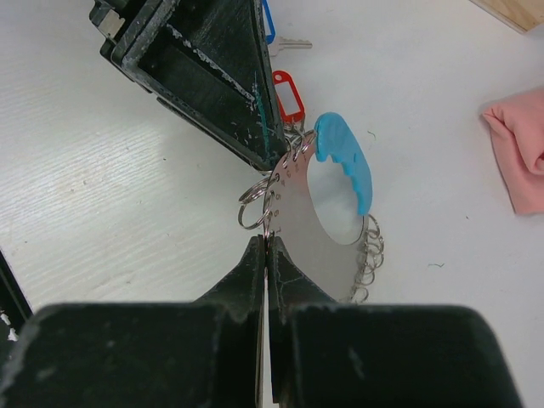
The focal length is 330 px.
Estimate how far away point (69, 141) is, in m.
0.25
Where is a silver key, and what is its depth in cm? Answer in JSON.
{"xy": [280, 42], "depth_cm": 29.2}
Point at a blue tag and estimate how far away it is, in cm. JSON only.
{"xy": [337, 142], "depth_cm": 20.4}
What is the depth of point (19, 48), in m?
0.24
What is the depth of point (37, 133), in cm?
24.2
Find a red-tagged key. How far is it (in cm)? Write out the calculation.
Location: (291, 108)
Endpoints: (283, 71), (295, 122)
Span in pixels = sqrt((295 - 283)^2 + (122 - 71)^2) = 52 px
Physical span: about 4.7 cm
Distance from the camera = focal length * physical span / span in pixels = 330 * 4.7 / 52 = 29.8 cm
